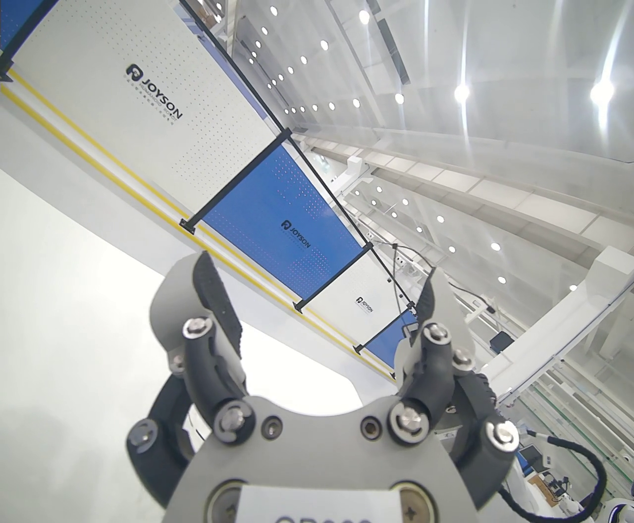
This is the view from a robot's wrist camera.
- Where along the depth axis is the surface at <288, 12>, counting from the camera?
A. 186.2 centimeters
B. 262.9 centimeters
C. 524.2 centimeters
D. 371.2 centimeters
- C.
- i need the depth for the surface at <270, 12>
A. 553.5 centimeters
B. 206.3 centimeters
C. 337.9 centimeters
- A.
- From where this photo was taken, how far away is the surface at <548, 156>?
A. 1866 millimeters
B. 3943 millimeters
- B.
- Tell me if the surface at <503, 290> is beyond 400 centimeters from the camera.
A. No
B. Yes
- B.
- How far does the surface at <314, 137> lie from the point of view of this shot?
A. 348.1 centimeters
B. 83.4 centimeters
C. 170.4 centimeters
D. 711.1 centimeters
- D.
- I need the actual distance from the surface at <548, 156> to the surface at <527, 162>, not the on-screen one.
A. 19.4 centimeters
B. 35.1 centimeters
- B.
